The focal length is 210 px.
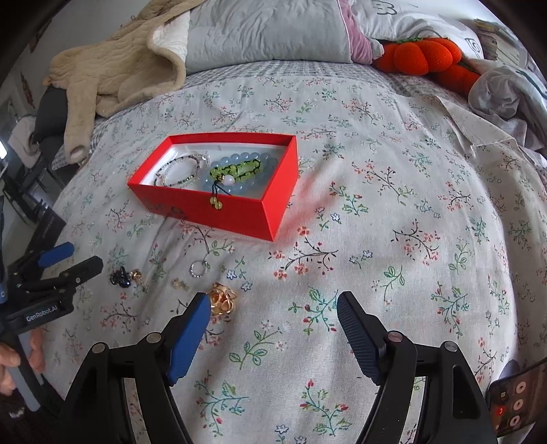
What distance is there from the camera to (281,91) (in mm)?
347

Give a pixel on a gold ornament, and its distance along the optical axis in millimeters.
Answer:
(222, 298), 169 millimeters

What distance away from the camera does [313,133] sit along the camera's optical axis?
275 mm

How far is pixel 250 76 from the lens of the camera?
38.9 cm

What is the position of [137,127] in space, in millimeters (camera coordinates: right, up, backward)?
(-381, 315, -433)

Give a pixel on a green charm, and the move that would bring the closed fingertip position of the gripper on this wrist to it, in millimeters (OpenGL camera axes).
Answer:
(236, 170), offset (-37, 102, -59)

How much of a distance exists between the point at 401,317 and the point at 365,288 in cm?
4.1

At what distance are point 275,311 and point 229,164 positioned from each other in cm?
14.7

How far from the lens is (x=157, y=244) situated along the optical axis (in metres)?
0.216

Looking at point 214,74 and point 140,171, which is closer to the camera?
point 140,171

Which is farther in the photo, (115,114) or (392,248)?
(115,114)

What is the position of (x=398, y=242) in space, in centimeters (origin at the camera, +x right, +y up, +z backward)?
(11.8, -0.2, -17.6)

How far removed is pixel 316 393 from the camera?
0.401 feet

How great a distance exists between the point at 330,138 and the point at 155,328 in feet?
1.014

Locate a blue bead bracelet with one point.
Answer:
[269,162]

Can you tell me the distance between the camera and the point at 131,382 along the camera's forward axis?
5.22 inches

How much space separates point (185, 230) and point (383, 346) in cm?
20.6

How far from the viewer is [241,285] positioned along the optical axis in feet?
0.589

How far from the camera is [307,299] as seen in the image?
0.162m

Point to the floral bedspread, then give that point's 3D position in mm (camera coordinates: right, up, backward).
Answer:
[392,212], at (123, 30, -195)
